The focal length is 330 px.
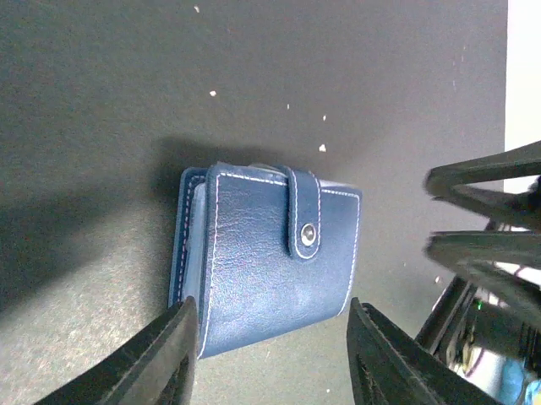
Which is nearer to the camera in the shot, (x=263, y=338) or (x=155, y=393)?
(x=155, y=393)

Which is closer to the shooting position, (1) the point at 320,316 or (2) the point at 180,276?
(2) the point at 180,276

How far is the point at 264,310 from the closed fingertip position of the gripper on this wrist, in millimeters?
45

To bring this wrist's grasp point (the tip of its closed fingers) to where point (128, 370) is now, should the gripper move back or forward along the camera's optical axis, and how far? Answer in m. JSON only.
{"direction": "back", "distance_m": 0.039}

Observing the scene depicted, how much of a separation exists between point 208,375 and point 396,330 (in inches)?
4.22

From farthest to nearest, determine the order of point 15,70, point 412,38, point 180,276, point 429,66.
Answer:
1. point 429,66
2. point 412,38
3. point 180,276
4. point 15,70

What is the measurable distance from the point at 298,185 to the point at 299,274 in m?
0.041

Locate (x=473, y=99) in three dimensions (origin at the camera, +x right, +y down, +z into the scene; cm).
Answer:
(24.7, -12.9, 40.1)

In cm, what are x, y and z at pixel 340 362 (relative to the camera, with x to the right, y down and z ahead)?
(4.9, 11.1, 23.2)

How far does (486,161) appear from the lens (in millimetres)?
160

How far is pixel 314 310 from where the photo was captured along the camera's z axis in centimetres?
16.5

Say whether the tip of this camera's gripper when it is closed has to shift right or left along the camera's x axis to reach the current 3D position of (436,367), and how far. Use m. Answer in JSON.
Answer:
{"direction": "right", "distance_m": 0.029}

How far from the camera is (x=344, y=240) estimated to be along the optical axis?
17.7 cm

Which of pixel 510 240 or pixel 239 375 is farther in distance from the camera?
pixel 239 375

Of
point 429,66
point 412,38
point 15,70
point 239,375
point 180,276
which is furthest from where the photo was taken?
point 429,66

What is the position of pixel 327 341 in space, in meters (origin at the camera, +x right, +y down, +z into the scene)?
(0.037, 0.089, 0.217)

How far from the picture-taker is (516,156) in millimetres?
154

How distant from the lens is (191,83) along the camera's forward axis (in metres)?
0.131

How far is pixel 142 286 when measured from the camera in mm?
124

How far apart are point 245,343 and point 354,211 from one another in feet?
0.302

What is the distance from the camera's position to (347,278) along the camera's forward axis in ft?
0.603

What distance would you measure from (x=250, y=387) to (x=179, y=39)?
16.5 cm

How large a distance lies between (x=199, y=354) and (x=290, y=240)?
5.7 cm

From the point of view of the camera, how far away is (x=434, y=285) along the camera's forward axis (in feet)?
1.174

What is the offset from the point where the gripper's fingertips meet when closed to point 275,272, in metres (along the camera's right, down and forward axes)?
(0.001, -0.004, 0.046)

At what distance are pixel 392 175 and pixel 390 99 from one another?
58 millimetres

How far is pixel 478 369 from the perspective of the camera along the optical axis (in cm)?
54.8
